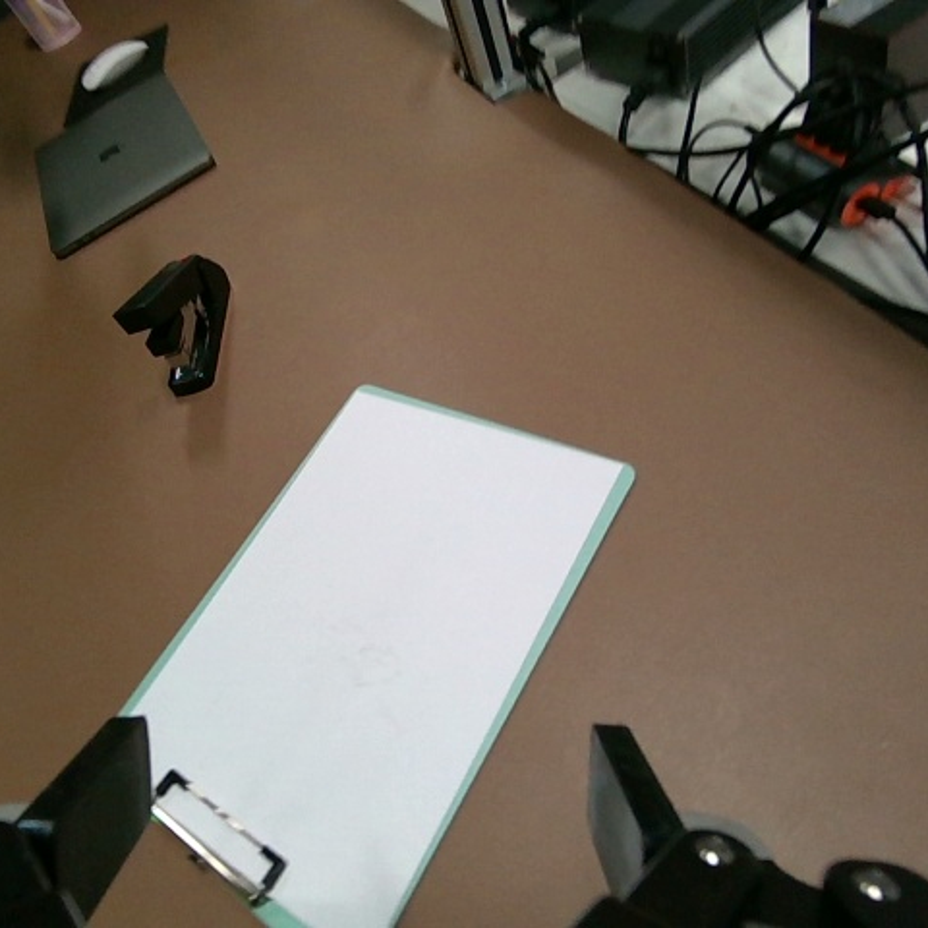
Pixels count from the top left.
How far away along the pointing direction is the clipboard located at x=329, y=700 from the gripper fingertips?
9.8 in
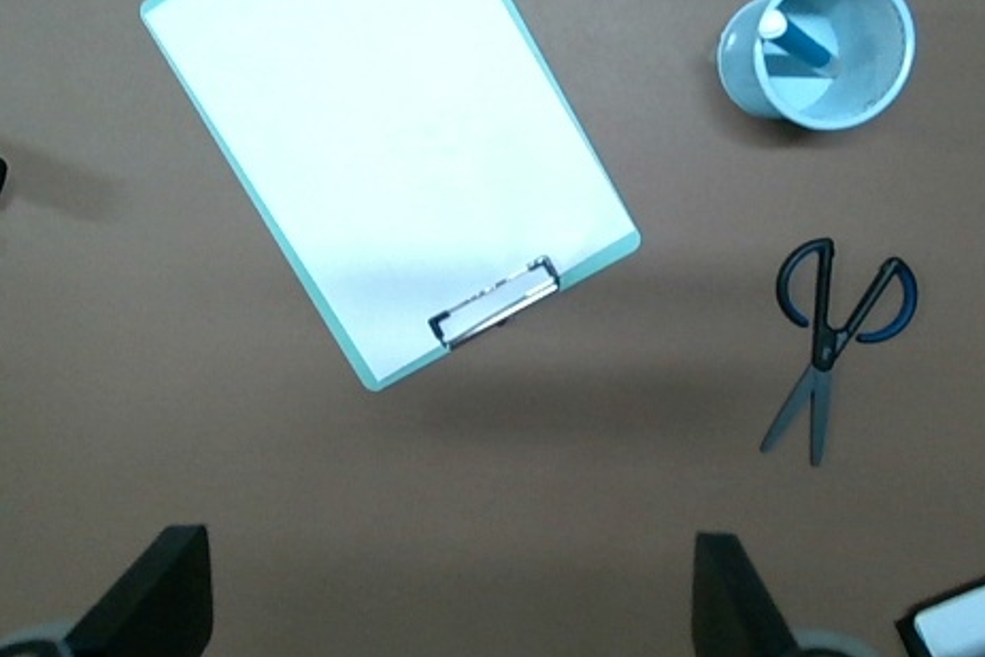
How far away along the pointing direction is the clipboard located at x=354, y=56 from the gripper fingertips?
16.2 in
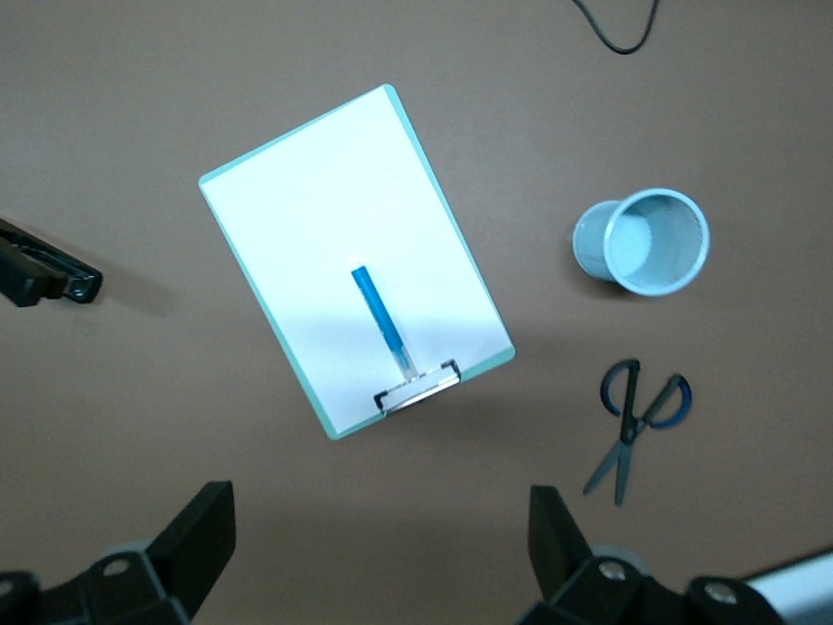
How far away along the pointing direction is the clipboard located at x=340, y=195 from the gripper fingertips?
14.6 in
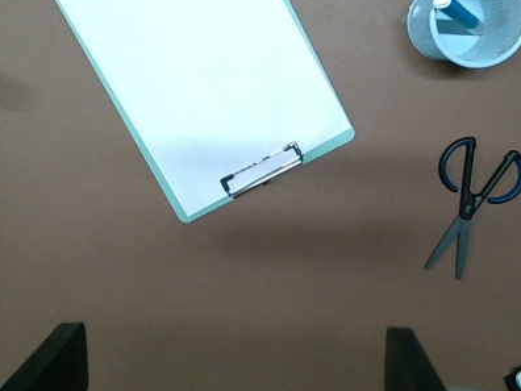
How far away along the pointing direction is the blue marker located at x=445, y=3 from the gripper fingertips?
11.0 in
